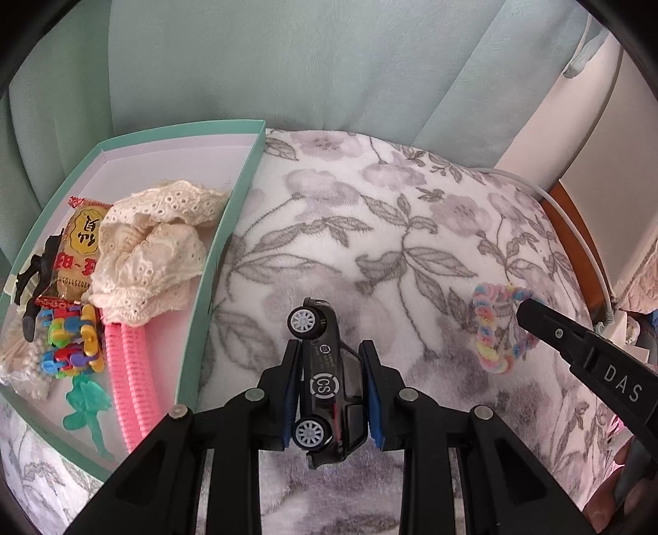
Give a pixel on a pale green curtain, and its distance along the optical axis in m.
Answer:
[288, 61], 0.176 m

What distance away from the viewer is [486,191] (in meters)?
0.251

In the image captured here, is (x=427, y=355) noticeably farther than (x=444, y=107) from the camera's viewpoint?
No

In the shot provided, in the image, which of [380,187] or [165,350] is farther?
[380,187]

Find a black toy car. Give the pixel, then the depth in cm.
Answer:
(327, 382), 9.2 cm

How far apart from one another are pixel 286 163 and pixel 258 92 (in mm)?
90

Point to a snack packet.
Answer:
(78, 255)

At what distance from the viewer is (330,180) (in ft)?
0.717

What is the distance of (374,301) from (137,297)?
0.136 metres

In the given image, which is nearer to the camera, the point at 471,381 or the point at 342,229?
the point at 471,381

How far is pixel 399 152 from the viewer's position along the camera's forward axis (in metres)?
0.253

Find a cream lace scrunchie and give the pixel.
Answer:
(152, 247)

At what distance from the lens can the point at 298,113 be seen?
23.2cm

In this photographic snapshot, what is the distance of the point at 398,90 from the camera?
0.201 metres

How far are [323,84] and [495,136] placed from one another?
21.7 centimetres

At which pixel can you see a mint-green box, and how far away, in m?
(242, 181), 0.170 m

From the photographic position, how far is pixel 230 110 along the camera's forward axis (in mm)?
220

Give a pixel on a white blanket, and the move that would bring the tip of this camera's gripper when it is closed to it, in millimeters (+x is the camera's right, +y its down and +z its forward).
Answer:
(329, 230), offset (3, -70, 56)

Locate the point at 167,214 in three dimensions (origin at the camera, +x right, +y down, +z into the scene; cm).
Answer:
(-8.5, -3.4, 11.3)

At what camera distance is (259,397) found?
3.01 inches

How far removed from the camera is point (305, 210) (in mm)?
194

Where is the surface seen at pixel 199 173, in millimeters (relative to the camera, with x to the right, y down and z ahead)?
(-122, -101, 207)

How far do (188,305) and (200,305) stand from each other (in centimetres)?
1.9
